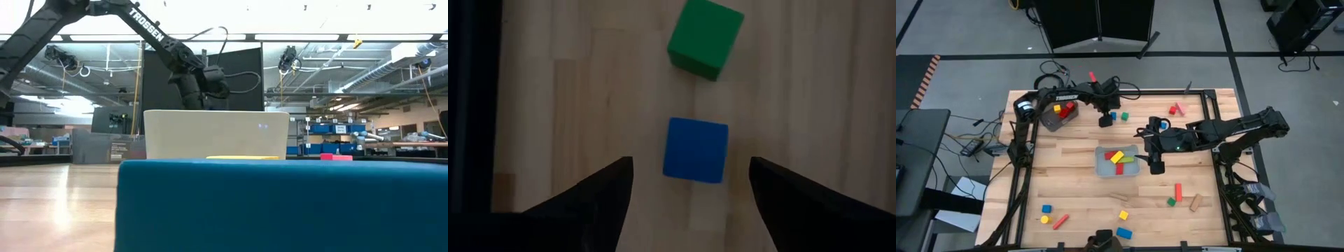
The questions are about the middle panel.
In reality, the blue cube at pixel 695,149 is 29 mm wide.
